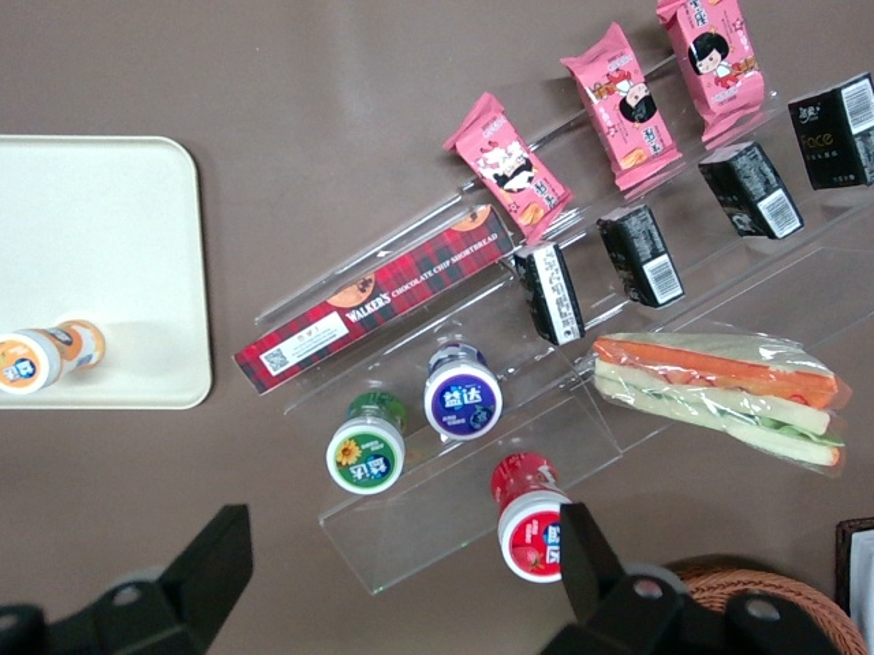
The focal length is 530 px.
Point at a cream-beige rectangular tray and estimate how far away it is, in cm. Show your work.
Pixel: (99, 210)
Opposite edges: (105, 138), (105, 408)
Size in pixels = 408 - 138 = 270 px
Physical size: about 26.7 cm
Distance from the camera = focal length * physical size / size in pixels = 530 * 26.7 / 270 = 52.4 cm
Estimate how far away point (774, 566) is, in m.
0.587
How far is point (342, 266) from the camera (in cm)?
51.7
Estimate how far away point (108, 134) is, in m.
0.491
